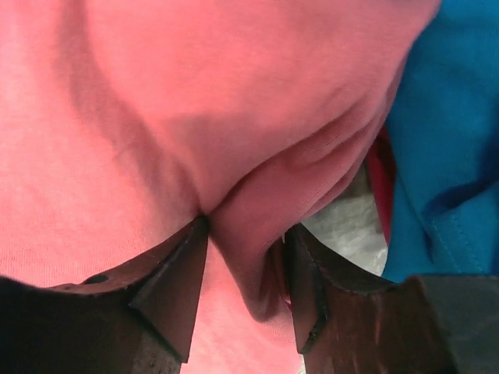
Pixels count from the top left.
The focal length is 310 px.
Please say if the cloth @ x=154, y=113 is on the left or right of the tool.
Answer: left
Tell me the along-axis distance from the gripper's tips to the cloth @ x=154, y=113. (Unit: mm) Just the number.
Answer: 8
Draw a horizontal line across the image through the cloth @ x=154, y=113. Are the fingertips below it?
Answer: yes
